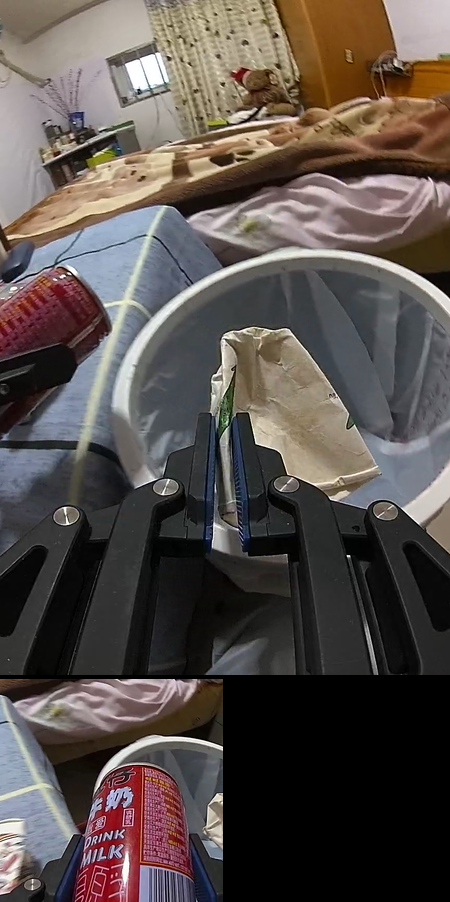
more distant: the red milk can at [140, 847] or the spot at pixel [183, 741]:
spot at pixel [183, 741]
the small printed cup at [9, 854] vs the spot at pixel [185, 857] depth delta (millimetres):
45
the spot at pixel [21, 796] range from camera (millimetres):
223
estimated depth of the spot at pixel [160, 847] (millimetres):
89
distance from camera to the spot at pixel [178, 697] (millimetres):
671
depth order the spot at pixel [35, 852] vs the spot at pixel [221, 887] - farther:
spot at pixel [35, 852]
